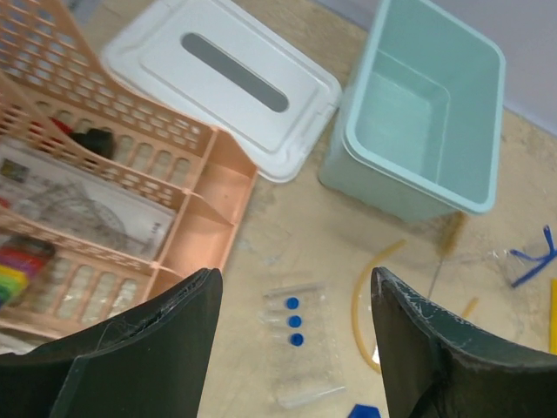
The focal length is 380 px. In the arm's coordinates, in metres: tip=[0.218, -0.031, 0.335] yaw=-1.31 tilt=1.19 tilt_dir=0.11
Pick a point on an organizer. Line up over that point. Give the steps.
Organizer: pixel (23, 74)
Spot straight below the gripper: (204, 318)
Offset right in the picture ≈ -0.221 m
Offset up in the picture ≈ 0.247 m
Picture right, in the arm's axes = (cos(yaw), sin(yaw)) = (cos(-1.31), sin(-1.31)) = (0.258, -0.966)
Picture up, in the arm's axes = (-sin(yaw), cos(yaw)) = (0.966, 0.258)
Move = offset right × picture right + offset up × picture up = -0.221 × (0.258, -0.966) + 0.247 × (0.966, 0.258) = (0.182, 0.277) m
Goal = tip + move = (0.218, -0.031) + (0.182, 0.277) = (0.400, 0.246) m
Distance to move = √(0.182² + 0.277²) = 0.331 m
Already lined up (within 0.02 m)? 0.331 ≥ 0.02, so no
